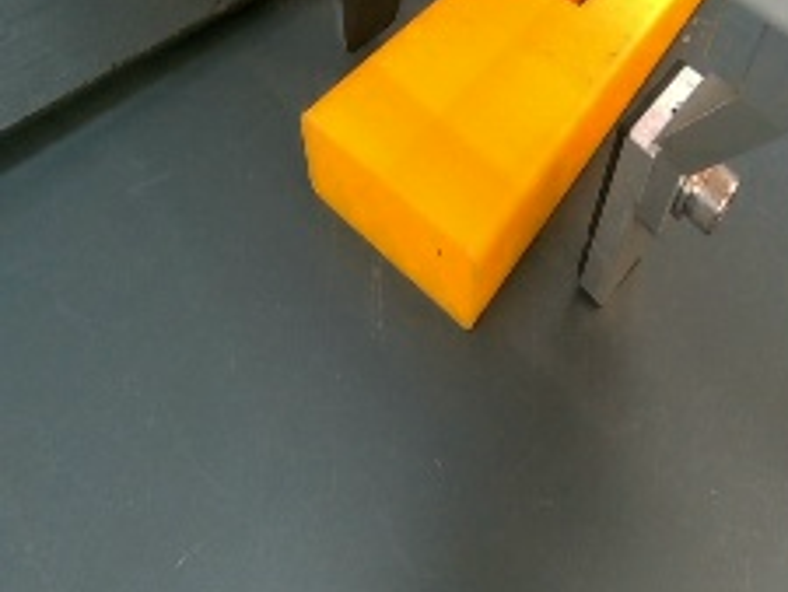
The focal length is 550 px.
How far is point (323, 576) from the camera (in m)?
0.10
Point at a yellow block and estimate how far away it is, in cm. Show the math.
Position in the image: (450, 148)
Opposite edges: (404, 28), (587, 157)
Apparent span = √((587 − 404)² + (157 − 28)²) = 224 px
Actual span ≈ 5.5 cm
Distance = focal length × actual span ÷ apparent span = 550 × 5.5 ÷ 224 = 13.5 cm
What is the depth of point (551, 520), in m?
0.10
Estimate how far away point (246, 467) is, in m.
0.11
